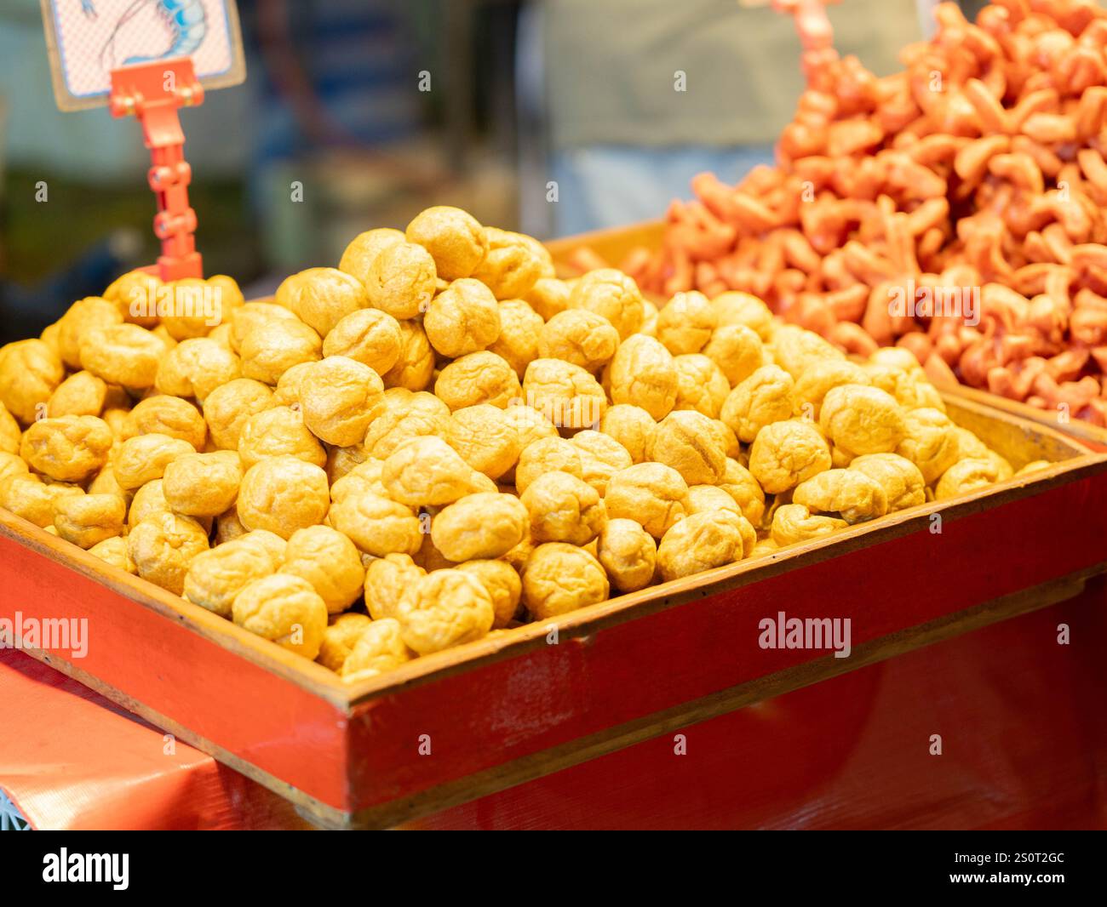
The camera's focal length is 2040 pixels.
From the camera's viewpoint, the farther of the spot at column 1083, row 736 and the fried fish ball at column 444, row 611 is the spot at column 1083, row 736.
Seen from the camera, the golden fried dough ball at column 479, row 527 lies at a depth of 0.818 m.
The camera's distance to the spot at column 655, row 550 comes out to 0.858 m.
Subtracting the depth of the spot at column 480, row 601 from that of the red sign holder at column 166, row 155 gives 0.253 m.
